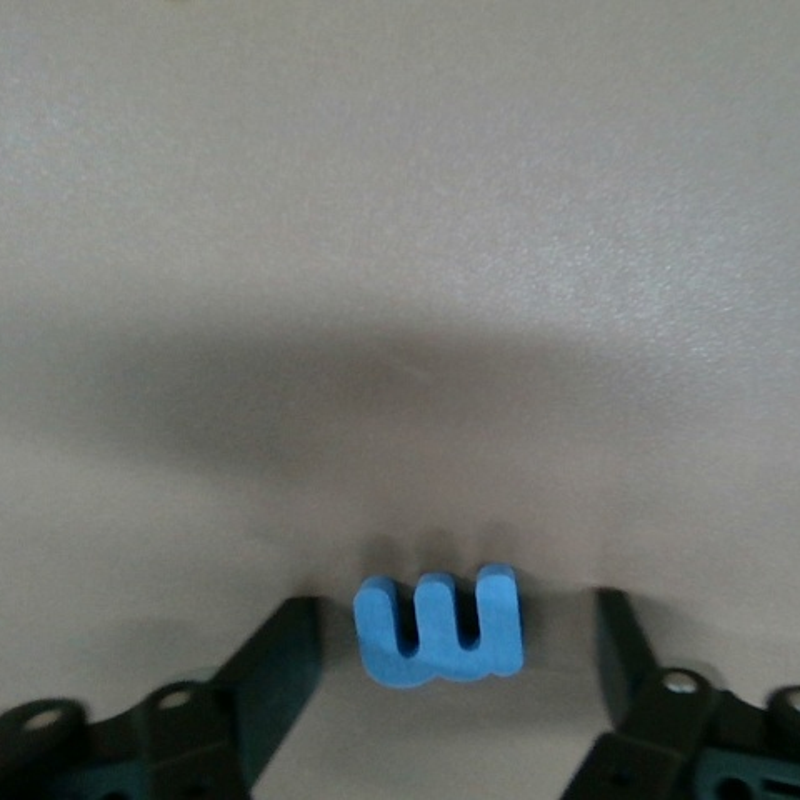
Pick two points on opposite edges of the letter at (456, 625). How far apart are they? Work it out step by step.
True size ≈ 3.6 cm
Opposite edges: (357, 636), (523, 618)
Size in pixels = √((523 - 357)² + (636 - 618)²) = 167 px
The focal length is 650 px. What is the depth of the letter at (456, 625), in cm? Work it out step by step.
Depth = focal length · true size / size in pixels = 650 · 3.6 / 167 = 14.0 cm
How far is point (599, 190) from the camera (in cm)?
13.9
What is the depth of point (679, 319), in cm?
14.2
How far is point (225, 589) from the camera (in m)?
0.144
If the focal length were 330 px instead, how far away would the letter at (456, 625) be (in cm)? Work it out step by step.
Depth = focal length · true size / size in pixels = 330 · 3.6 / 167 = 7.1 cm
